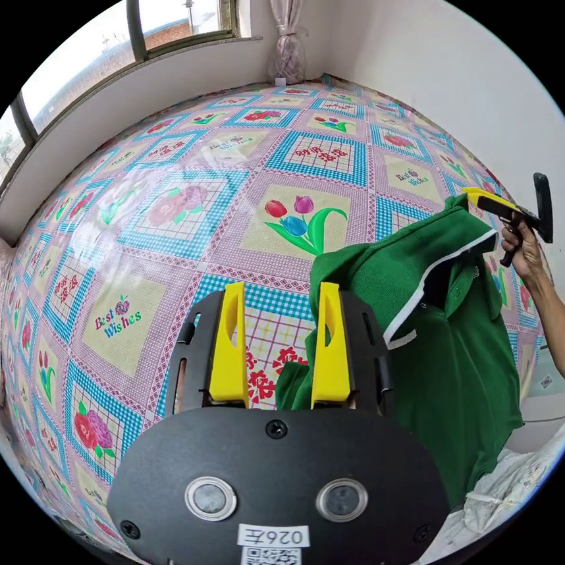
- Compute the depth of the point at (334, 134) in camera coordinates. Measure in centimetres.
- 53.3 centimetres
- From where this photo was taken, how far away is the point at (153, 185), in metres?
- 0.429 metres
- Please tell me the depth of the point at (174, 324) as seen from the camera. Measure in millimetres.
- 286 millimetres
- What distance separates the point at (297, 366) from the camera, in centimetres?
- 25.5 centimetres
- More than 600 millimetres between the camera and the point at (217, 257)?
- nope
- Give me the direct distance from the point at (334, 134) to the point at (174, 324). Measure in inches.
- 29.9 inches
